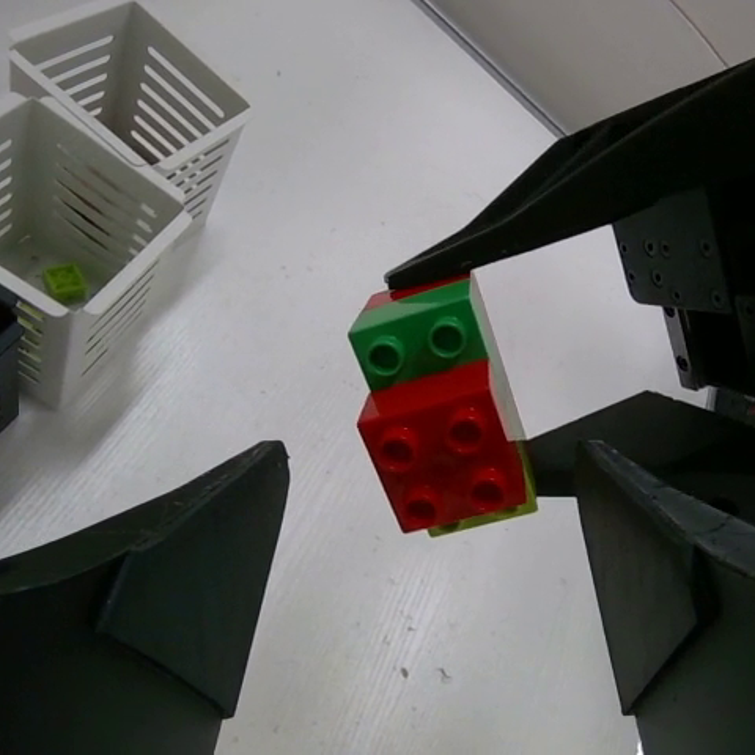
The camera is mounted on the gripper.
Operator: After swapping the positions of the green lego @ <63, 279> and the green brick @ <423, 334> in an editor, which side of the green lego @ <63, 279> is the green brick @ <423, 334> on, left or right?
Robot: left
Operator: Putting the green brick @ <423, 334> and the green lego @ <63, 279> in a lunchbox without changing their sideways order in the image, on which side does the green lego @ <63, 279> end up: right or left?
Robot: left
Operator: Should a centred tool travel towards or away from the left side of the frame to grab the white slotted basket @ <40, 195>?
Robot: towards
